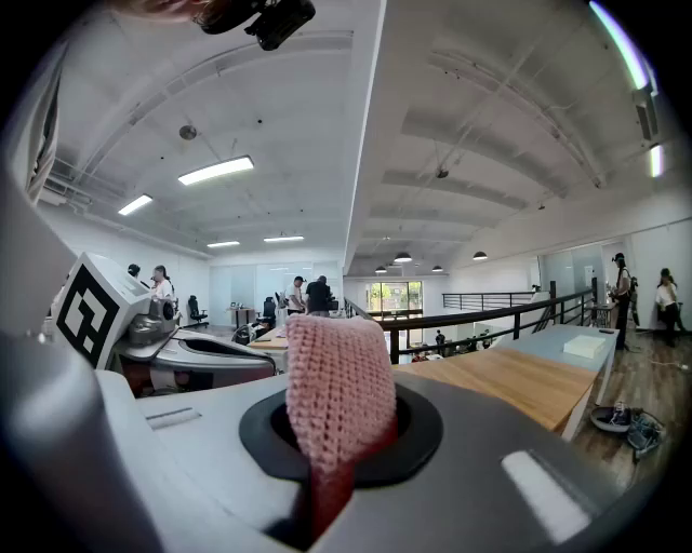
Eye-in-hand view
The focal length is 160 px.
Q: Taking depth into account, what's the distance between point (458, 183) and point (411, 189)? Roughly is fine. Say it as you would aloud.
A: One hundred thirty-three centimetres.
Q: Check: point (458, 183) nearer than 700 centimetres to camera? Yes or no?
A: Yes.
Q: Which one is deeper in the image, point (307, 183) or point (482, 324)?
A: Point (482, 324).
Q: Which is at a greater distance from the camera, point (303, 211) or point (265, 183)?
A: Point (303, 211).
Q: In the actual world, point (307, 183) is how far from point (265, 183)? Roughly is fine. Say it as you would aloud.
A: One hundred three centimetres.
